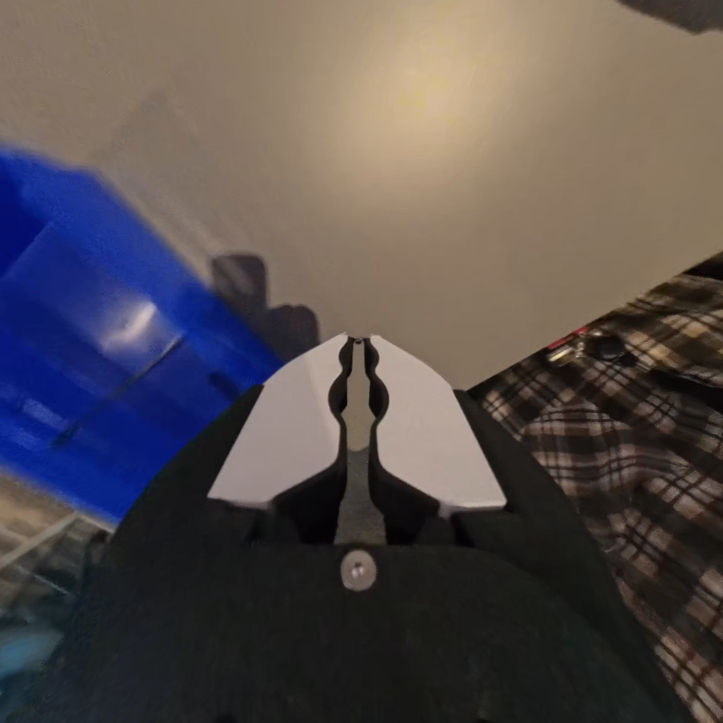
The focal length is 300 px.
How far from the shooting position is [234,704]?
0.122 ft

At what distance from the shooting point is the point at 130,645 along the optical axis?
0.135 feet

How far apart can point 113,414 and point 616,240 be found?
22.41 inches

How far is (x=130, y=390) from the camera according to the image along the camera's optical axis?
34.3 cm

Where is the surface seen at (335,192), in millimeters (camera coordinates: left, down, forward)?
(23, -148, 266)

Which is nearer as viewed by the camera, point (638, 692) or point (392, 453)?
point (638, 692)

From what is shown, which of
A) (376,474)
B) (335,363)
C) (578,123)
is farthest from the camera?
(578,123)

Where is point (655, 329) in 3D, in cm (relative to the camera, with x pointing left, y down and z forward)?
(-36.0, -3.9, 37.2)

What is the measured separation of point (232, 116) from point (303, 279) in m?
0.13

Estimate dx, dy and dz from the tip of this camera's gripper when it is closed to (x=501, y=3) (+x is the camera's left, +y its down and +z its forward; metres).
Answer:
(-0.101, -0.245, 0.072)

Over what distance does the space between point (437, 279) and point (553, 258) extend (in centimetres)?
12.1

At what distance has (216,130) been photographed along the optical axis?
23.9cm

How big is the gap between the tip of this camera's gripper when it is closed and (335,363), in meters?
0.04

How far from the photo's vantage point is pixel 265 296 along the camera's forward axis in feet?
1.00

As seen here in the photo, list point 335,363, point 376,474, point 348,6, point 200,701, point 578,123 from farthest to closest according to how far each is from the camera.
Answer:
point 578,123 > point 348,6 > point 335,363 > point 376,474 > point 200,701

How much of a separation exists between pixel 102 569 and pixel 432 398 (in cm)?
8.0

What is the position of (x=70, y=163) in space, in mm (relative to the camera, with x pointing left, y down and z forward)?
(232, -157, 241)

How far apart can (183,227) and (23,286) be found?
0.537 ft

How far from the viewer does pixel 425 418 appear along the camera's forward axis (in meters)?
0.08

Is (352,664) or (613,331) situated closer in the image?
(352,664)

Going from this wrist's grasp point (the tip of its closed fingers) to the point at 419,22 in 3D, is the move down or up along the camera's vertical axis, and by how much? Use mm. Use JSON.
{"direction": "up", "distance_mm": 234}

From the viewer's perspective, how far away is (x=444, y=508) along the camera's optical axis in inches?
2.48

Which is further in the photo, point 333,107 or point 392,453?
point 333,107

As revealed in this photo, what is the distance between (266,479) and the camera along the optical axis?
0.07 meters

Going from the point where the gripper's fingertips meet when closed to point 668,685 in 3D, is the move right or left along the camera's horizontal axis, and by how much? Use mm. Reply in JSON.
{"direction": "right", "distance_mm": 44}

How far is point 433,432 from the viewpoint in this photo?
0.263 ft

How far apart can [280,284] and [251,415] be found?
24.2cm
